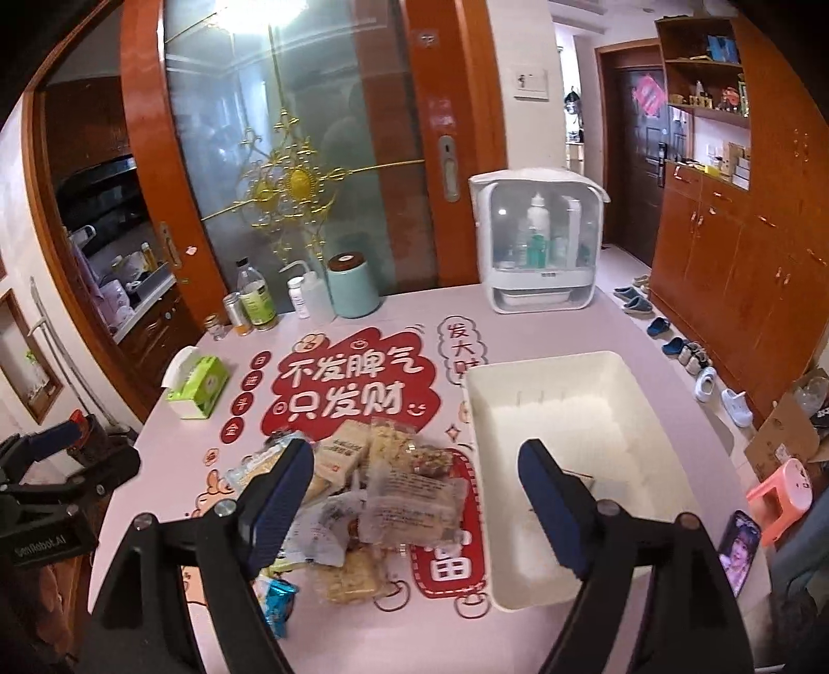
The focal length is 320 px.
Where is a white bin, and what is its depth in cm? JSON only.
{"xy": [585, 406], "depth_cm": 45.2}
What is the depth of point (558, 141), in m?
0.568
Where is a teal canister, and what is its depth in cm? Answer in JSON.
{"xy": [355, 298], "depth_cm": 71.5}
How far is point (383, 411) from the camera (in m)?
0.512
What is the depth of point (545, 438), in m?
0.422
